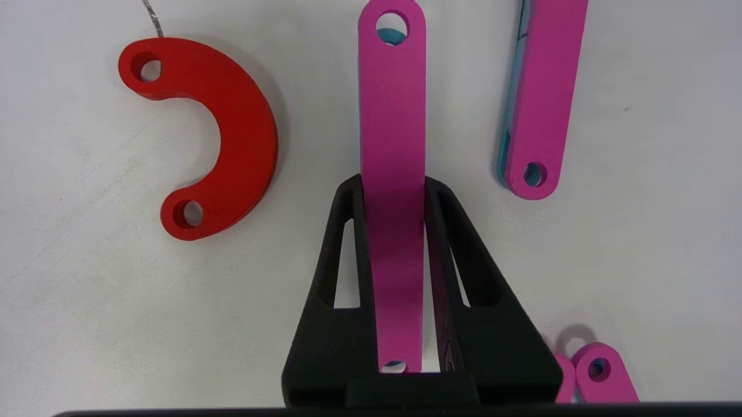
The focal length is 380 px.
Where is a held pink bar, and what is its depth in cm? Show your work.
Position in the image: (393, 173)
Edges: (363, 185), (424, 185)
Span in pixels = 424 - 363 = 61 px
Real span ≈ 1.9 cm
Depth = focal length × real span / span in pixels = 380 × 1.9 / 61 = 11.8 cm
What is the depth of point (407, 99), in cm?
11.3
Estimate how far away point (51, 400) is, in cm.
12.9
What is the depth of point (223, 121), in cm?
12.7
